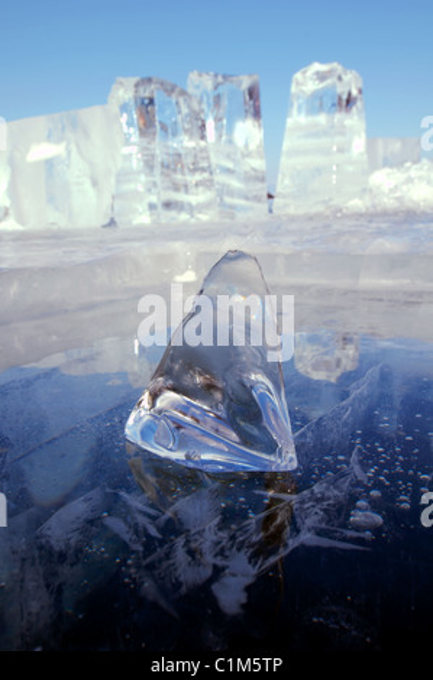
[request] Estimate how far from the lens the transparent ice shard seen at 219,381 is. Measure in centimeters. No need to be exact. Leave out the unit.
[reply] 80
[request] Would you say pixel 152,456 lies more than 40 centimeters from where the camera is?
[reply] Yes
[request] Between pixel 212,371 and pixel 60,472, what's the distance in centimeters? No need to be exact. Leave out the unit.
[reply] 20
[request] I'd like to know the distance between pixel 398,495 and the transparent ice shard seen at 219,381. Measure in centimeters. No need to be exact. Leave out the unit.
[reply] 23
